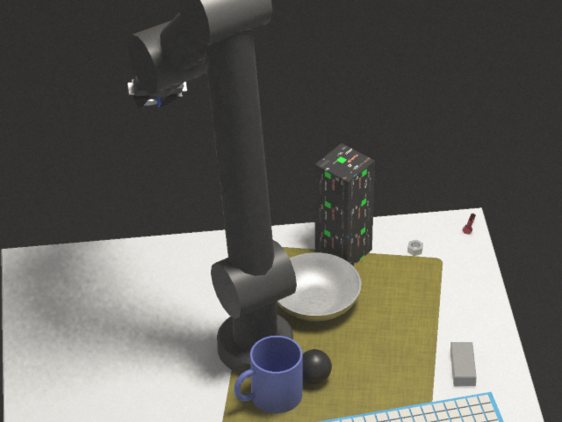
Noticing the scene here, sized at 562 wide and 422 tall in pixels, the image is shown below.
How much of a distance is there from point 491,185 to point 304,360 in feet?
5.199

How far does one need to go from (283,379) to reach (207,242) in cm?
43.7

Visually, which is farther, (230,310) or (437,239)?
(437,239)

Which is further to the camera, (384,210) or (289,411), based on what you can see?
(384,210)

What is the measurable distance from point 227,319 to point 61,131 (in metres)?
1.668

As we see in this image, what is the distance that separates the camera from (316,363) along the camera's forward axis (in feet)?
10.350

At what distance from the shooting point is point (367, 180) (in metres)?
3.303

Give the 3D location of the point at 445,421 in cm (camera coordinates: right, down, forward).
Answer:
(26.3, 33.6, 310.5)

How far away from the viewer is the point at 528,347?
4245 millimetres

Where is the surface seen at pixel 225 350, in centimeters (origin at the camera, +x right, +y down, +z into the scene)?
(-9.2, 22.9, 320.3)

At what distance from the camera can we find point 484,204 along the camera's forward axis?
4597 millimetres

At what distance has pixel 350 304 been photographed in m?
3.268

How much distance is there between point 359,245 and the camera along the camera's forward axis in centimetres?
338.5

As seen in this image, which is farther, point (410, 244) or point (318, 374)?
point (410, 244)

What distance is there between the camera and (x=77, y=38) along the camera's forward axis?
510.1 cm

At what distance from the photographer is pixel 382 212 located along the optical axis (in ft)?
15.026

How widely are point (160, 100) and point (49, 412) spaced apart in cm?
54.8

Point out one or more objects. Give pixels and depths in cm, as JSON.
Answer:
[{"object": "mug", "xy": [274, 374], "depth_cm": 308.4}, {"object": "nut", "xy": [414, 247], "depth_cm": 343.6}]
